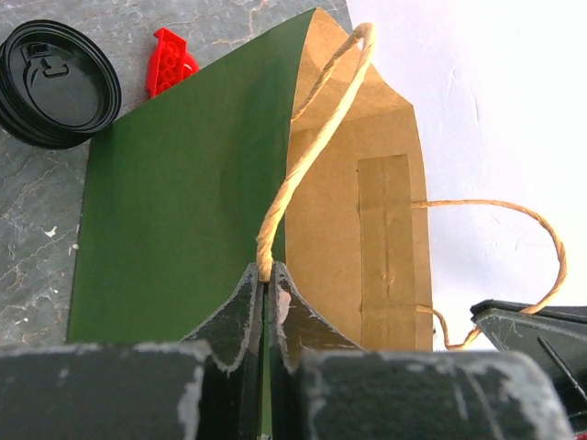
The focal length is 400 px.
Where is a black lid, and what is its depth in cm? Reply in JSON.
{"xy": [52, 92], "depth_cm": 31.2}
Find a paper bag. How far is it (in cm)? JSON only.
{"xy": [191, 159], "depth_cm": 23.6}
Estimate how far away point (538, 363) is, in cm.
24.2
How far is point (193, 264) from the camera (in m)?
0.22
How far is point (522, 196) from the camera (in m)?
0.66
